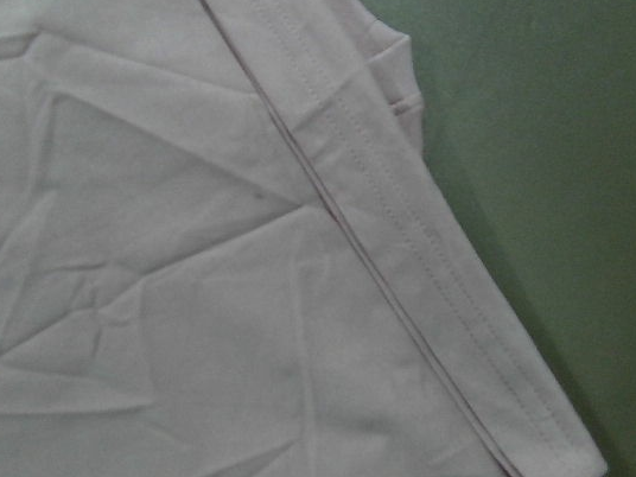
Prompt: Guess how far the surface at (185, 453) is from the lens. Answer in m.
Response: roughly 0.179 m

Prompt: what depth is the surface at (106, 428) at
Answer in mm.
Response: roughly 181 mm

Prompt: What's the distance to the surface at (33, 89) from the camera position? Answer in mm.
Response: roughly 188 mm

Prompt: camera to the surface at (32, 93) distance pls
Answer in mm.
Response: roughly 188 mm

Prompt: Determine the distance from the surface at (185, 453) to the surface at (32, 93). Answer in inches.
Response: roughly 5.2 in

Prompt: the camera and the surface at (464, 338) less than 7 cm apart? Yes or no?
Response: no

